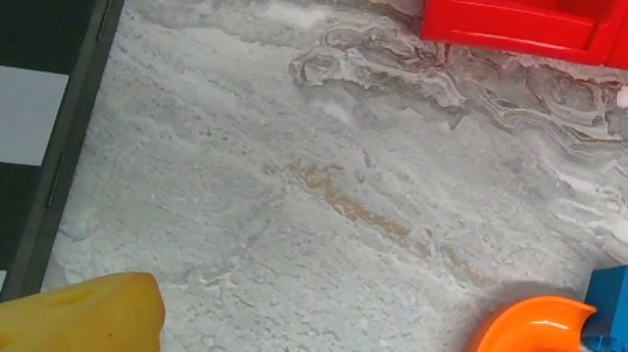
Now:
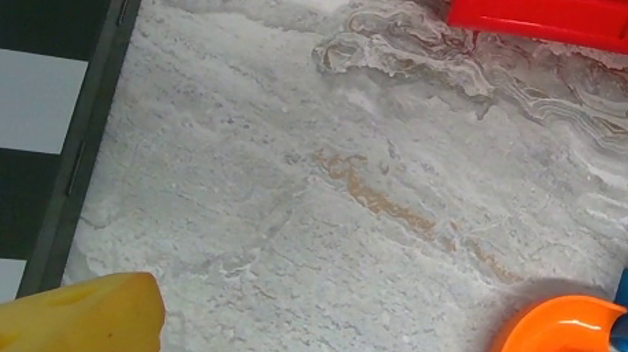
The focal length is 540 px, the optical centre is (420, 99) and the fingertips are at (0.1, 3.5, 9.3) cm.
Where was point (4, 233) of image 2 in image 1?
out of view
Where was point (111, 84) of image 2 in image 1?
[90, 98]
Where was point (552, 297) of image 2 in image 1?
[524, 298]
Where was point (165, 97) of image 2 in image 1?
[144, 111]
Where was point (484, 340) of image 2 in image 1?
[460, 342]
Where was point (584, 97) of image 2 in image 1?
[552, 107]
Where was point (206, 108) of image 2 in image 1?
[185, 121]
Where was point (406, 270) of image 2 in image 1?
[383, 276]
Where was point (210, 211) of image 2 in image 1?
[189, 222]
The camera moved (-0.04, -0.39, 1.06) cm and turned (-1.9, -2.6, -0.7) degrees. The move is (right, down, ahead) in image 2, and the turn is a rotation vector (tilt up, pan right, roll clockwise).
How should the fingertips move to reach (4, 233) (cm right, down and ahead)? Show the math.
In image 1: out of view, so can't triangulate
Depth by eye ≈ 19.4 cm
Right of the camera ≈ -15.2 cm
Down from the camera ≈ 4.9 cm
From the fingertips = (right, down, depth) - fingertips = (-15.2, 4.9, 19.4) - (0.1, 3.5, 9.3) = (-15.3, 1.4, 10.1) cm
Would the fingertips close on that exact spot? no
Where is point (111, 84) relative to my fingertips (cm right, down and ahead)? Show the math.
In image 1: (90, 98)
Lens distortion: small
Corrected for the turn = (90, 98) rotated by (1.9, 2.6, 0.7) degrees = (123, 77)
Disparity in x = 123 - 111 = 12 px
Pixels from centre = 123 - 420 = -297 px
Depth = (focal length * move right - pixels from centre * move ahead) / disparity = (540 * (-0.04) - (-297) * 1.06) / 12 = (-21.6 - (-314.82)) / 12 = 293.22 / 12 = 24.4 cm
Right of the camera = (x - centre x) * depth / focal length = (111 - 420) * 24.4 / 540 = -14.0 cm
Down from the camera = (y - centre y) * depth / focal length = (84 - 99) * 24.4 / 540 = -0.7 cm
From the fingertips = (right, down, depth) - fingertips = (-14.0, -0.7, 24.4) - (0.1, 3.5, 9.3) = (-14.1, -4.2, 15.1) cm
Would the fingertips close on that exact spot? no
